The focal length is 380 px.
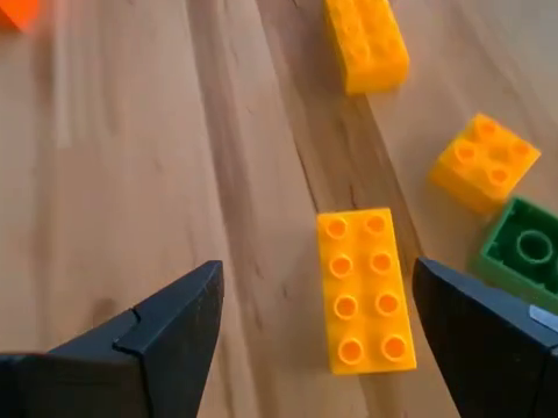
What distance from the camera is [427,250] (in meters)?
0.17

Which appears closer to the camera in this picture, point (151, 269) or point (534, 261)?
point (534, 261)

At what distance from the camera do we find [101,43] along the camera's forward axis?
239mm

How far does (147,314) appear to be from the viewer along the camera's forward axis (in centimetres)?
7.2

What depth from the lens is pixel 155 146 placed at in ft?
0.68

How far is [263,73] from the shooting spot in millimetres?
217

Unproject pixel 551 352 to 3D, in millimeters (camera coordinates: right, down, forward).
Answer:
(43, 22, 57)

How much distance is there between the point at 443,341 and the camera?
8.9cm

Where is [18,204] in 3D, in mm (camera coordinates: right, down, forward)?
(-140, -2, 203)

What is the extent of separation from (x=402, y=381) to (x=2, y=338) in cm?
18.2

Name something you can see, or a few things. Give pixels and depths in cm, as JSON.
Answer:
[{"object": "yellow block", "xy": [365, 289], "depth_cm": 14.6}]

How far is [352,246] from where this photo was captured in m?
0.15

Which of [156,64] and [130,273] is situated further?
[156,64]

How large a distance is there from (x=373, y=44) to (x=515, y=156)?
0.09m

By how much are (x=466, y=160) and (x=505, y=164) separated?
16 millimetres

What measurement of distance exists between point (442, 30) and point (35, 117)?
0.24 metres

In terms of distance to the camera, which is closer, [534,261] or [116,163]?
[534,261]

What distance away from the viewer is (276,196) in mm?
189
